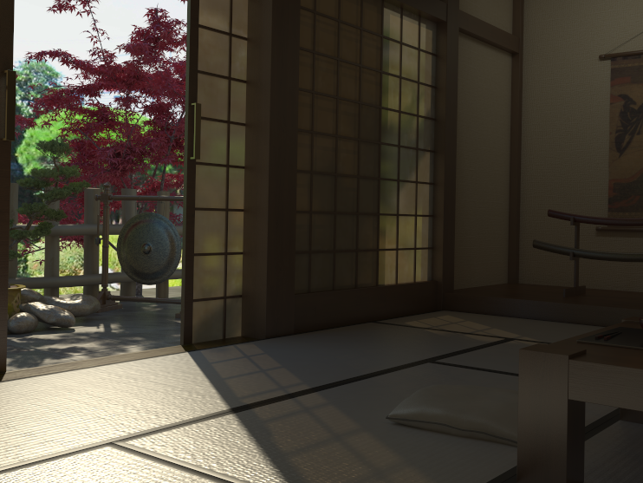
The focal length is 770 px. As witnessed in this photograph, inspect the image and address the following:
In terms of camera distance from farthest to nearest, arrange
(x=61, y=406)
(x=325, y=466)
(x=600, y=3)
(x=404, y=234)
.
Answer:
(x=600, y=3) → (x=404, y=234) → (x=61, y=406) → (x=325, y=466)

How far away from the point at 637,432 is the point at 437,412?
26.3 inches

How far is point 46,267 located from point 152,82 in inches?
91.9

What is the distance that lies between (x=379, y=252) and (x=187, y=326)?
1.75 metres

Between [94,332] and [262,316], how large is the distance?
140cm

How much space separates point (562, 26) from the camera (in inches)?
269

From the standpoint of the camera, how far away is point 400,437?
8.00ft

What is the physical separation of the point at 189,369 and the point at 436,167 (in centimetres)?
319

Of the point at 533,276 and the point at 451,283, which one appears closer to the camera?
the point at 451,283

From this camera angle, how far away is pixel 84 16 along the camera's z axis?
1017cm

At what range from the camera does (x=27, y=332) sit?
501cm

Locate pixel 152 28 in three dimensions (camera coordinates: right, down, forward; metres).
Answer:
(-1.75, -2.22, 7.86)

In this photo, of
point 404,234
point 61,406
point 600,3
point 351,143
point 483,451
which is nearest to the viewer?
point 483,451

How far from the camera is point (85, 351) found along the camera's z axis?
439 centimetres

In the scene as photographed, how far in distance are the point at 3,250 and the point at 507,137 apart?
4.93m

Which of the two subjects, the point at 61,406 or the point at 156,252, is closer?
the point at 61,406

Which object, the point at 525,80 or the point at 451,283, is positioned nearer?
the point at 451,283

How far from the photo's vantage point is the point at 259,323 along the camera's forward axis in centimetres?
438

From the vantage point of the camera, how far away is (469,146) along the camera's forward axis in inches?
253

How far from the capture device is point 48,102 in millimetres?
8403

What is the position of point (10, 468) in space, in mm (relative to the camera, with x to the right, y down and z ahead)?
(-824, 602, 2029)

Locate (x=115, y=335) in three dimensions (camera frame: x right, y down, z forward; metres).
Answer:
(-1.35, 0.61, 5.02)

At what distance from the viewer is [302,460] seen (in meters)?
2.18
